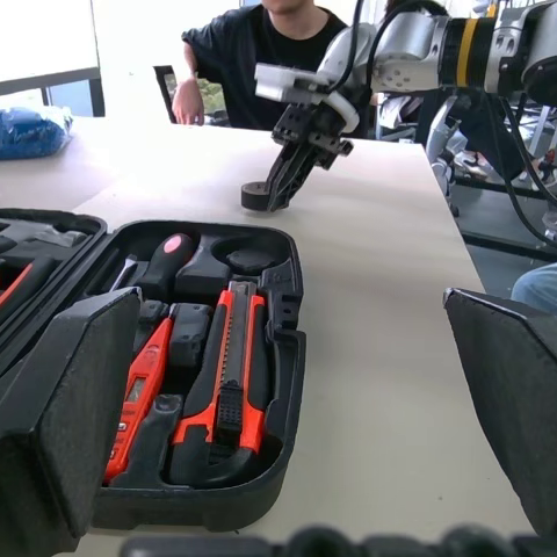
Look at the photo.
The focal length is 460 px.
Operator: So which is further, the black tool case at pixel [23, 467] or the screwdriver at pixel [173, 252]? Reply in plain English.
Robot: Of the black tool case at pixel [23, 467] and the screwdriver at pixel [173, 252], the camera is farther from the screwdriver.
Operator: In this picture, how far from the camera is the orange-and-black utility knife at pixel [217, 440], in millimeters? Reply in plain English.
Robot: The photo places the orange-and-black utility knife at pixel [217, 440] at a depth of 201 millimetres.
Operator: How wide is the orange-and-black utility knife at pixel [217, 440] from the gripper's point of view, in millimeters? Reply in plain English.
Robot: The real width of the orange-and-black utility knife at pixel [217, 440] is roughly 36 millimetres.
